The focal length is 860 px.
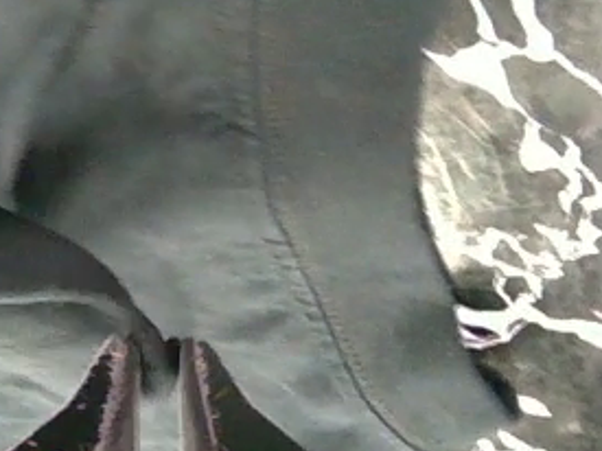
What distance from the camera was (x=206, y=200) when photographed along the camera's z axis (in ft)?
0.529

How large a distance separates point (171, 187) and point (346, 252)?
3.7cm

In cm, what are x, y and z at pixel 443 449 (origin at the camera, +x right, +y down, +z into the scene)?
(3.1, 5.0, 19.8)

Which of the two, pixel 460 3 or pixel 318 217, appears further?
pixel 318 217

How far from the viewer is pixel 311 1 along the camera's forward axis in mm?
128

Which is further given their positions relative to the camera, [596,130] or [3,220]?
[3,220]

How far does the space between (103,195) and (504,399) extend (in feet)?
0.330

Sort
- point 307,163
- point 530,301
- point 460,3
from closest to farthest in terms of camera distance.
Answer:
point 460,3, point 307,163, point 530,301

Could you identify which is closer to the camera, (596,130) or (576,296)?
(596,130)

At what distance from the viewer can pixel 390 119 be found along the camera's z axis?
145 mm

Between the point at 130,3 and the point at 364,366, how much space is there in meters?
0.094

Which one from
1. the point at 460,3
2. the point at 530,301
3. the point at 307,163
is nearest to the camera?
the point at 460,3

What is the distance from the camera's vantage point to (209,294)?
18.6 centimetres

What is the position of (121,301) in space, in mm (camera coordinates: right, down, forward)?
(-37, 16, 175)

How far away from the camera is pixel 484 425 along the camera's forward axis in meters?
0.198

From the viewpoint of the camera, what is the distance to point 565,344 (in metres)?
0.185

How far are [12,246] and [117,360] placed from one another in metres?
0.054

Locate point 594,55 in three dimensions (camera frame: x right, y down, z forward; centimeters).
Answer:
(4.1, -2.4, 13.1)

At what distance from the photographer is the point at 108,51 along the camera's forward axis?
14.0 centimetres

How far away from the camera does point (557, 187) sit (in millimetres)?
152

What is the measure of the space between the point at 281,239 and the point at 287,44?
0.046 metres

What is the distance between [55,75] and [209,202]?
0.121 ft

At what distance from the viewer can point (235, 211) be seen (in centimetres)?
16.2
